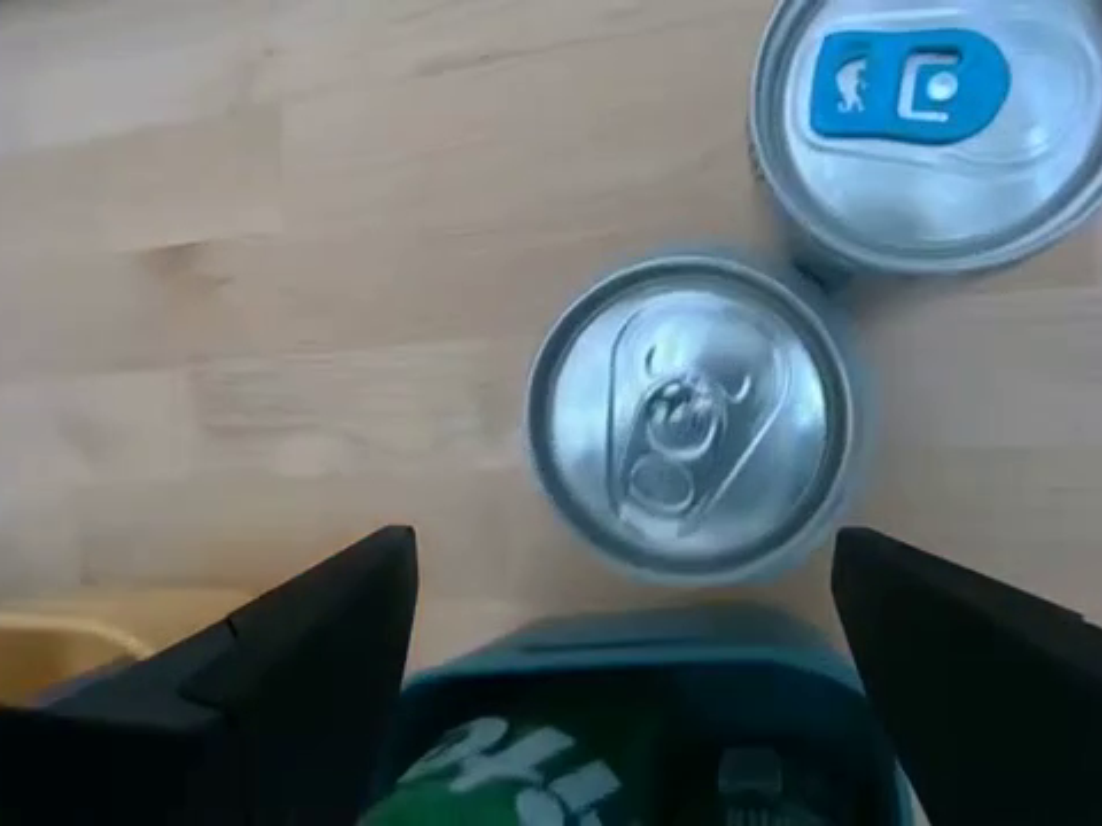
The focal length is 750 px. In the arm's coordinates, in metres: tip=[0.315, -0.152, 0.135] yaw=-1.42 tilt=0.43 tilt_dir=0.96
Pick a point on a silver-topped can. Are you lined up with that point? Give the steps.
Silver-topped can: pixel (692, 418)
Where the gripper would land: (650, 521)
Gap right in the image ≈ 0.007 m
Gap up in the image ≈ 0.018 m
Image right, in the arm's axes = (cos(yaw), sin(yaw)) = (cos(-1.42), sin(-1.42)) = (0.150, -0.989)
Image up, in the arm's axes = (-sin(yaw), cos(yaw)) = (0.989, 0.150)
Move = gap right × image right + gap up × image up = 0.007 × (0.150, -0.989) + 0.018 × (0.989, 0.150) = (0.019, -0.004) m
New position = tip + move = (0.315, -0.152) + (0.019, -0.004) = (0.334, -0.156) m
Distance to move = √(0.019² + (-0.004)²) = 0.019 m
Lined up (within 0.02 m)? 0.019 < 0.02, so yes
